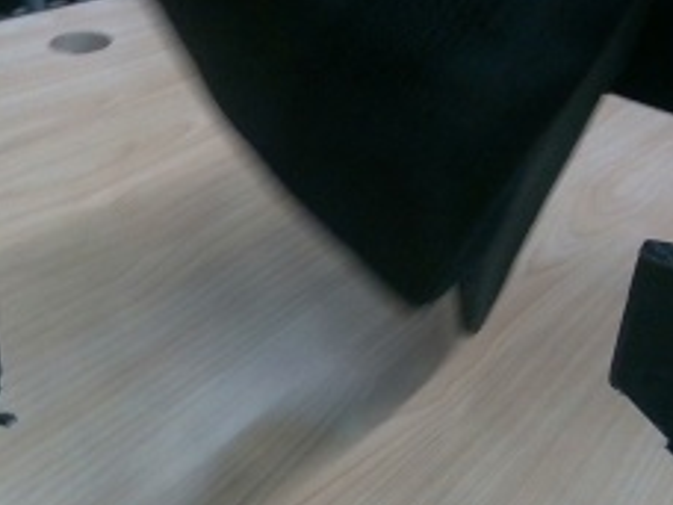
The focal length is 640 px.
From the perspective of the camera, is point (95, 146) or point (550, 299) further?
point (95, 146)

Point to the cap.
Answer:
(417, 63)

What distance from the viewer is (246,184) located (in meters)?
0.357

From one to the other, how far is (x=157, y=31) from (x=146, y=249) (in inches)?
11.99

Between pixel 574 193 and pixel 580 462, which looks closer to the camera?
pixel 580 462

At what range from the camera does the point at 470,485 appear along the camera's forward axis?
22.7 centimetres

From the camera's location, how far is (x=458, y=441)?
9.48 inches

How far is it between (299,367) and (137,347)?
66 mm

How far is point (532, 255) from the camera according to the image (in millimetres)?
337

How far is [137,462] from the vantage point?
0.214 metres

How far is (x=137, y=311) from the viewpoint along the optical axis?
269mm

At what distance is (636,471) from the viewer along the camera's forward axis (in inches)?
9.52

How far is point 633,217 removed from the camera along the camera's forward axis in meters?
0.377

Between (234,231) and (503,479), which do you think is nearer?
(503,479)

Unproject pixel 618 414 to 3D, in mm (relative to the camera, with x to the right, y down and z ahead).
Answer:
(105, 62, 261)

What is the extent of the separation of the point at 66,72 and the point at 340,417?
349 mm

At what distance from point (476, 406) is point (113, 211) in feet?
0.652

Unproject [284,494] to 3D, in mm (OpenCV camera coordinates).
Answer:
(-18, 80, 213)
